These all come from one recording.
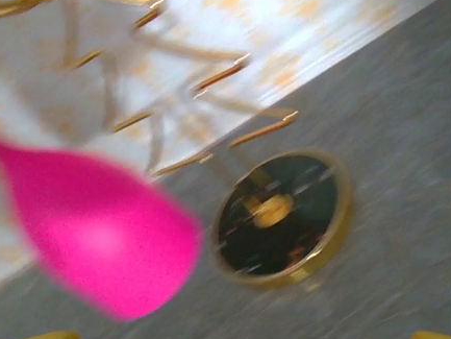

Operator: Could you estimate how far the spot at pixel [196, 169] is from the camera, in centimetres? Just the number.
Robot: 59
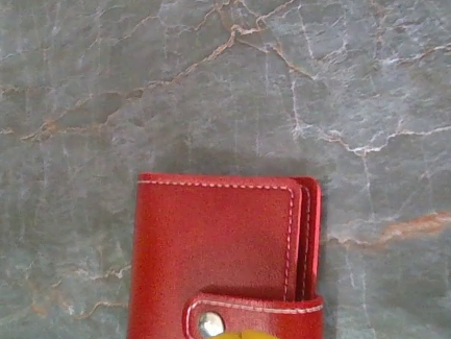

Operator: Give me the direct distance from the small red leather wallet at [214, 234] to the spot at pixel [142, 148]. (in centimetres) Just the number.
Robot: 7
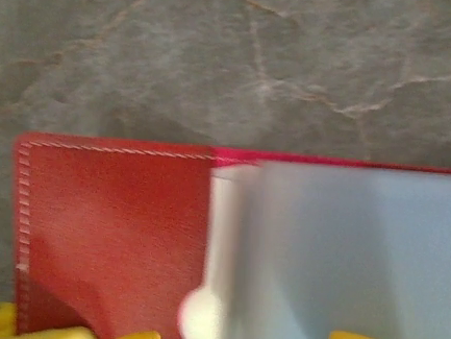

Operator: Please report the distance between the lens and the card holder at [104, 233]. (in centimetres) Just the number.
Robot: 12
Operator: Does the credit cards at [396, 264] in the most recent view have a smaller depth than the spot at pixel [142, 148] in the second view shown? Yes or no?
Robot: yes
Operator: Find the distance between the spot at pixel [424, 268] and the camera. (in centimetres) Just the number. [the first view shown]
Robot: 30
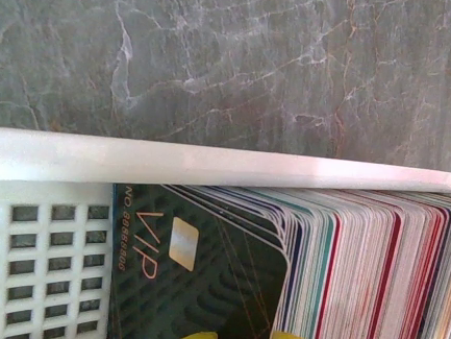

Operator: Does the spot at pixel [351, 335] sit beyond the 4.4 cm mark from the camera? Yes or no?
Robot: yes
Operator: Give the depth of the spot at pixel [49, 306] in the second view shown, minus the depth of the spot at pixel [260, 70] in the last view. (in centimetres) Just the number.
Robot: 8
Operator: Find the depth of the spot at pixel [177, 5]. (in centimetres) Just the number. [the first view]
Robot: 49
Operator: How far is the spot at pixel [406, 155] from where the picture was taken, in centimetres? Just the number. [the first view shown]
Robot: 38
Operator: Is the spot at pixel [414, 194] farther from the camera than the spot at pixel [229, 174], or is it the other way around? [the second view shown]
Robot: spot at pixel [229, 174]
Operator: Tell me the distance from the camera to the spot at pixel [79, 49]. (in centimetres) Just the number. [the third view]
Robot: 15
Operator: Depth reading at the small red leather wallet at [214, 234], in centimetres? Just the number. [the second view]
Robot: 15
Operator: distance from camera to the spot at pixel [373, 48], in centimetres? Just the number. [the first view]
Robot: 52
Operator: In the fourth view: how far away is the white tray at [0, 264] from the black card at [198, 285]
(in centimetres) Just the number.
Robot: 5
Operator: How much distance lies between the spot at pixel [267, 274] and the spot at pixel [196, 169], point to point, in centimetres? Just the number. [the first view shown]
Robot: 26
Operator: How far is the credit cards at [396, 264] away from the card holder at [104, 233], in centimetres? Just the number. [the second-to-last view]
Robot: 8
